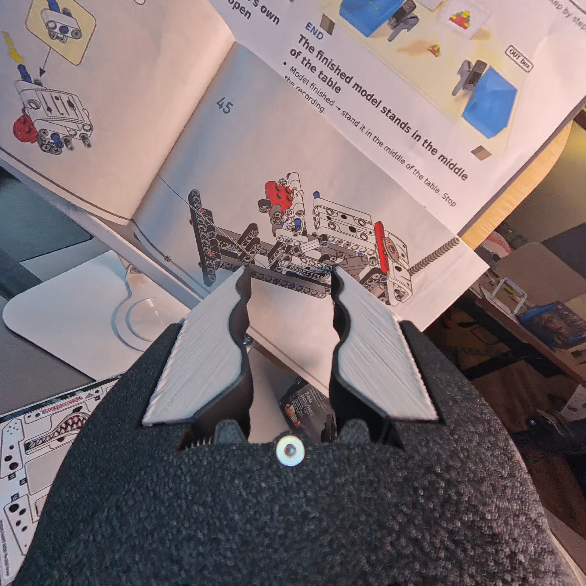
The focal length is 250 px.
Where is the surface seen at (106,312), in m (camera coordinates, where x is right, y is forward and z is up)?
(-0.210, 0.277, -0.022)

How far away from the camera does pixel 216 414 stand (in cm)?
6.5

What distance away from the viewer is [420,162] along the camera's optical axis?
0.455 ft

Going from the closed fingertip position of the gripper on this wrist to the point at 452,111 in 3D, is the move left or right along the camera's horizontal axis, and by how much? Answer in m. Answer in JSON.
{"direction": "right", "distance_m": 0.085}

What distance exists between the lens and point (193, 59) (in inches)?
5.12

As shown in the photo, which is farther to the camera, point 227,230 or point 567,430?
point 567,430

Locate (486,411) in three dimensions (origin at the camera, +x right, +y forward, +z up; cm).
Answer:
(5.0, 6.3, -3.0)

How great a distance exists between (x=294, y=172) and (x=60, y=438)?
10.79 inches

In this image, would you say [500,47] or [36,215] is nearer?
[500,47]

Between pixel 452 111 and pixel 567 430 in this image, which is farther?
pixel 567 430

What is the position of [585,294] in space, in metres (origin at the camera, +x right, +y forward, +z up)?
(1.471, 1.235, -0.008)

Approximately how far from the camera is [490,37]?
4.90 inches

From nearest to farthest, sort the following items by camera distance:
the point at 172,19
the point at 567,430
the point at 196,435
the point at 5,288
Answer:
1. the point at 196,435
2. the point at 172,19
3. the point at 5,288
4. the point at 567,430

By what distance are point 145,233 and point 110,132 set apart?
0.056 meters

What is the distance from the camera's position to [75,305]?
0.265 meters

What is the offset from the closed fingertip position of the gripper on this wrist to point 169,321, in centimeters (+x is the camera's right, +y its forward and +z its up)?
(-15.2, 14.8, -4.9)

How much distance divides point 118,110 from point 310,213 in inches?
4.61

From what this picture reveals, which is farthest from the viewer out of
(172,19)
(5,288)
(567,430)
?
(567,430)

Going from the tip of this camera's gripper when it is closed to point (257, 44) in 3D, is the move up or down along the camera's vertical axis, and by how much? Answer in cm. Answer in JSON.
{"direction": "up", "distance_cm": 12.3}

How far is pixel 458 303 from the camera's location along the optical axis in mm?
1456

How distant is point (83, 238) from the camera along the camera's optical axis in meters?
0.321

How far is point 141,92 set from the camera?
0.432 feet

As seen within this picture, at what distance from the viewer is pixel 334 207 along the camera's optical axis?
0.466ft

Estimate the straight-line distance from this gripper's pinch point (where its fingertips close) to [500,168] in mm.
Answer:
127

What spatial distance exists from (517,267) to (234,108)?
1.708 metres

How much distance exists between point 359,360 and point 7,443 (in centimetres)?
27.7

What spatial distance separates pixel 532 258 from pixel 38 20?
176.2cm
